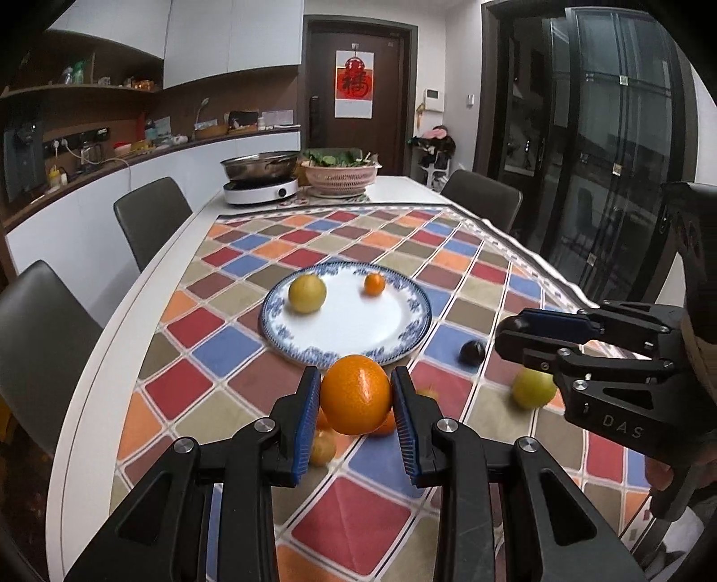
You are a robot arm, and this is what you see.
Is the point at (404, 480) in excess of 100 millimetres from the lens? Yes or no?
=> yes
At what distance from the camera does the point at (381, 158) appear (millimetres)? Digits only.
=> 2276
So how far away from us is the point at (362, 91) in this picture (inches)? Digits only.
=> 73.6
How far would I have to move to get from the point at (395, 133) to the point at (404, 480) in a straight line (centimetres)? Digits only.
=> 262.8
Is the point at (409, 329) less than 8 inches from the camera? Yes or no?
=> no
